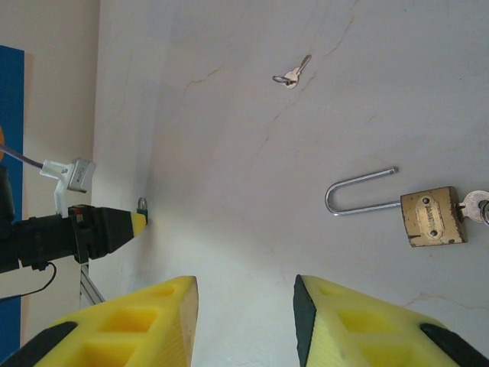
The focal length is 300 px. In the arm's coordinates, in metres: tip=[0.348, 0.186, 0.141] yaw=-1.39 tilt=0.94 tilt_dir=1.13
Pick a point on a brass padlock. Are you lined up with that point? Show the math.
Brass padlock: pixel (432, 216)
Going straight down, the gripper lands at: (405, 244)
Gap right in the image ≈ 0.018 m
Gap up in the image ≈ 0.018 m
Image right, in the arm's axes = (cos(yaw), sin(yaw)) = (cos(-1.39), sin(-1.39)) = (0.180, -0.984)
Image up, in the arm's axes = (-sin(yaw), cos(yaw)) = (0.984, 0.180)
Move = gap right × image right + gap up × image up = 0.018 × (0.180, -0.984) + 0.018 × (0.984, 0.180) = (0.021, -0.014) m
Goal = tip + move = (0.348, 0.186) + (0.021, -0.014) = (0.369, 0.172) m
Distance to move = √(0.021² + (-0.014)²) = 0.025 m
Lined up (within 0.02 m)? 0.025 ≥ 0.02, so no
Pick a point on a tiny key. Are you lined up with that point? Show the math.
Tiny key: pixel (292, 75)
Going straight down, the gripper lands at: (405, 244)
Gap right in the image ≈ -0.086 m
Gap up in the image ≈ 0.126 m
Image right, in the arm's axes = (cos(yaw), sin(yaw)) = (cos(-1.39), sin(-1.39)) = (0.180, -0.984)
Image up, in the arm's axes = (-sin(yaw), cos(yaw)) = (0.984, 0.180)
Move = gap right × image right + gap up × image up = -0.086 × (0.180, -0.984) + 0.126 × (0.984, 0.180) = (0.109, 0.107) m
Goal = tip + move = (0.348, 0.186) + (0.109, 0.107) = (0.457, 0.293) m
Distance to move = √(0.109² + 0.107²) = 0.153 m
Lined up (within 0.02 m)? 0.153 ≥ 0.02, so no
